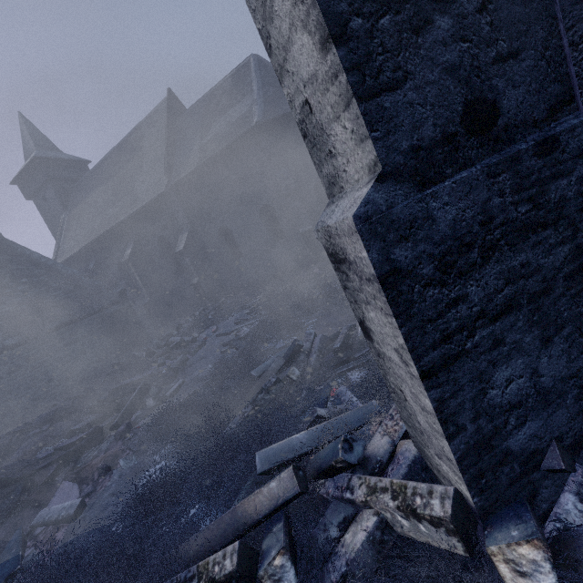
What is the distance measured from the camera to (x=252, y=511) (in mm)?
2275

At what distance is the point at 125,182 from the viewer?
18.8 meters

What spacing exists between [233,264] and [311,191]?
5.85 m

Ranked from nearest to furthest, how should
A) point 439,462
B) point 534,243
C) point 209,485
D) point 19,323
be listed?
point 534,243
point 439,462
point 209,485
point 19,323

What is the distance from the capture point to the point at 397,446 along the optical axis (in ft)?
7.63

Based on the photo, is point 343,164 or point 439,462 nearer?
point 343,164

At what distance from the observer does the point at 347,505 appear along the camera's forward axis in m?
2.16

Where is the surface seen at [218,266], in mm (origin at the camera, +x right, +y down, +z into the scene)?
(-4257, -1454, 16922)

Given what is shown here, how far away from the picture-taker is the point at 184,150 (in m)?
16.4

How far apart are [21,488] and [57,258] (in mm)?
22399

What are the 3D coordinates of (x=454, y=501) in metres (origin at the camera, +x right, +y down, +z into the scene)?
(0.86, 1.12, 1.55)

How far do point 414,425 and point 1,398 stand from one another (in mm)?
13337

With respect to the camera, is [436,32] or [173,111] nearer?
[436,32]

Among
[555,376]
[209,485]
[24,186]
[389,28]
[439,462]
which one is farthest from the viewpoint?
[24,186]

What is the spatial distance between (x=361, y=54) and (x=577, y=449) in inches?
91.3

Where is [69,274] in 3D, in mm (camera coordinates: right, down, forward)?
(-10552, -802, 13867)

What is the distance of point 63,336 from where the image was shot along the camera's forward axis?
1171 cm

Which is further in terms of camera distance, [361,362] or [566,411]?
[361,362]

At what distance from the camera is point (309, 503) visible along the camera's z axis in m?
2.44

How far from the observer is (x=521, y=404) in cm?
151

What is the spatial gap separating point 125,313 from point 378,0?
15.2 metres

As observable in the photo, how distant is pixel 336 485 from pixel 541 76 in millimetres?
2845

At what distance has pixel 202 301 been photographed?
627 inches
